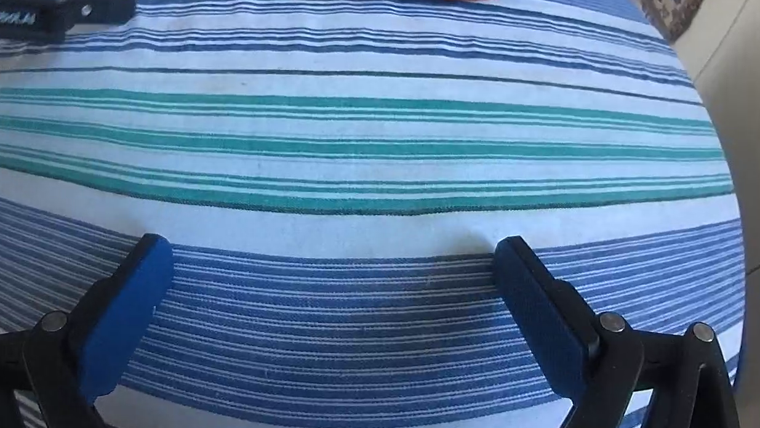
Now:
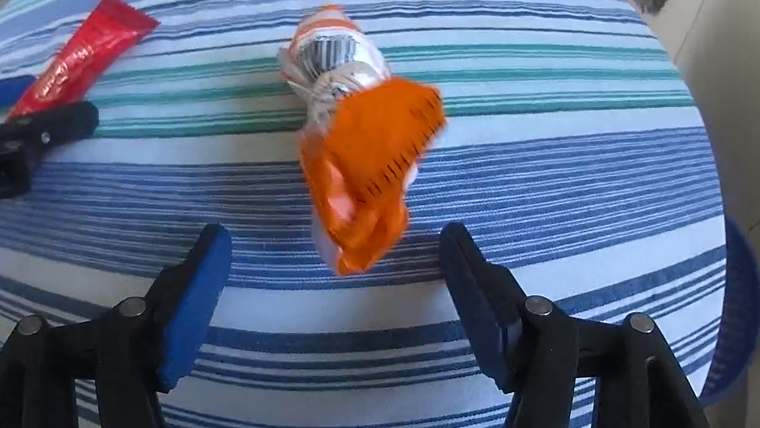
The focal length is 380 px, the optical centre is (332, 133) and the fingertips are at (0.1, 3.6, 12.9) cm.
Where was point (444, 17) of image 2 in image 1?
[494, 62]
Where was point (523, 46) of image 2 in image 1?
[579, 111]
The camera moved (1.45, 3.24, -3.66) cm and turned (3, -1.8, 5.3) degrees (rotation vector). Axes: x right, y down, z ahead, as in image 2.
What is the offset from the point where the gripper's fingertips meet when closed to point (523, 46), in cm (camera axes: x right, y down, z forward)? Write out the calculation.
In image 1: (579, 111)
Lens distortion: too large to triangulate
Estimated depth ≈ 17.5 cm
Right of the camera ≈ 9.9 cm
Down from the camera ≈ -4.5 cm
Offset = (right, down, depth) − fingertips = (9.9, -4.5, 17.5) − (0.1, 3.6, 12.9) = (9.8, -8.1, 4.6) cm
Would closing now pinch that exact spot? no
